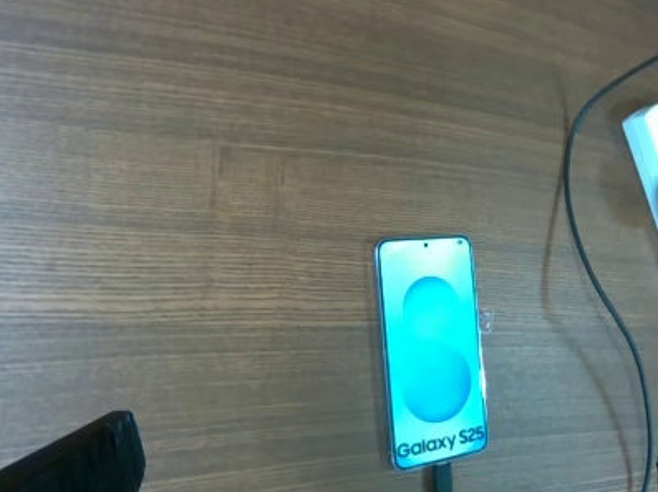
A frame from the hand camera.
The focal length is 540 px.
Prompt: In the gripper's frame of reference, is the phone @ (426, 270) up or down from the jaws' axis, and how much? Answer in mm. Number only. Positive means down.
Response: 97

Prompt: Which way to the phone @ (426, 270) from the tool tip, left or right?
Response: right

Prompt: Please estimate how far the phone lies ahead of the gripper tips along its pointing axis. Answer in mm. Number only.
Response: 242

